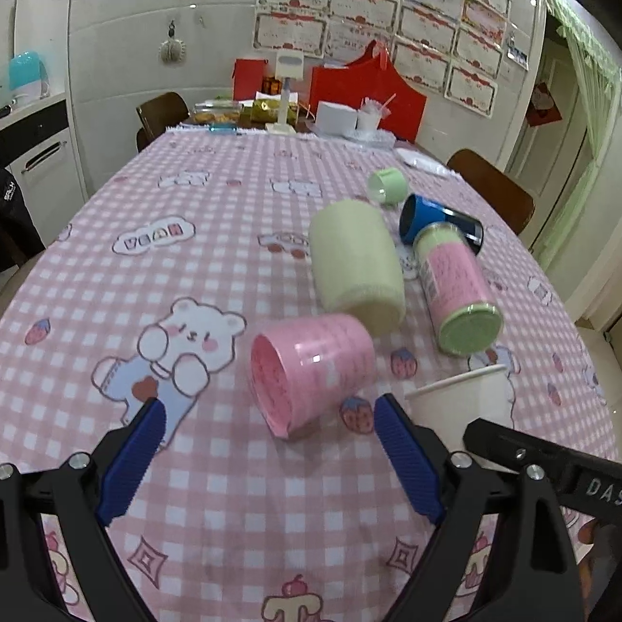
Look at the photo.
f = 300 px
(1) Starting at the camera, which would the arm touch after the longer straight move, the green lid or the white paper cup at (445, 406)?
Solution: the green lid
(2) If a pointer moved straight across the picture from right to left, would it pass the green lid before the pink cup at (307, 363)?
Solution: yes
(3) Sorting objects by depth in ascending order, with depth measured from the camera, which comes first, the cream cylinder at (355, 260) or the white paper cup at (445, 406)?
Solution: the white paper cup
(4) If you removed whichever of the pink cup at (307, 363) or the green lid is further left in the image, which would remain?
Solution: the green lid
